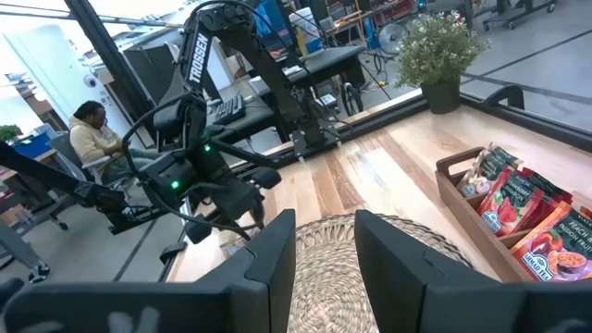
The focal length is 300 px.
**Question:** Is it the spot at pixel [561, 106] or the spot at pixel [346, 136] that's farther from the camera? Answer in JSON.
**Answer:** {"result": "spot at pixel [561, 106]"}

**Question:** Order the spot at pixel [97, 250] and the spot at pixel [271, 240] by distance to the camera: which is closest? Answer in JSON.
**Answer:** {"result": "spot at pixel [271, 240]"}

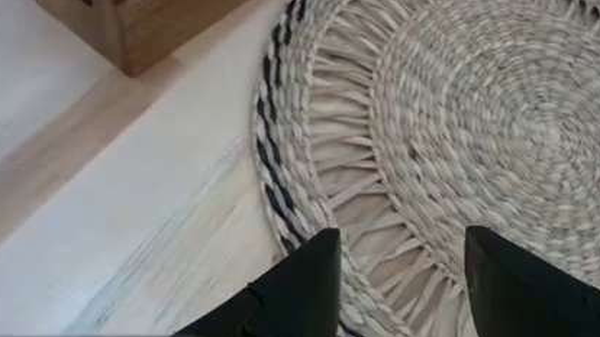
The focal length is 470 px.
**Question:** Is it the spot at pixel [547, 278] or the spot at pixel [221, 7] that's farther from the camera? Answer in JSON.
**Answer:** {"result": "spot at pixel [221, 7]"}

**Question:** Order the spot at pixel [578, 15] and the spot at pixel [212, 184] by distance to the camera: which is closest? Answer in JSON.
**Answer:** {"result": "spot at pixel [212, 184]"}

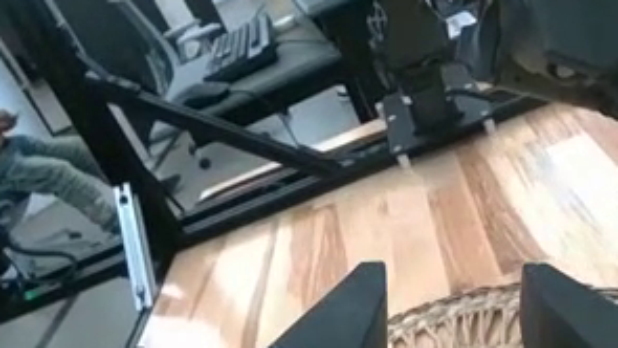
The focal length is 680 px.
**Question:** Is it the spot at pixel [212, 110] or the spot at pixel [290, 237] that's farther from the camera? Answer in JSON.
**Answer:** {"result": "spot at pixel [212, 110]"}

**Question:** Order the spot at pixel [505, 42] and the spot at pixel [241, 313] by distance to the camera: which is closest? Answer in JSON.
**Answer:** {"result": "spot at pixel [505, 42]"}

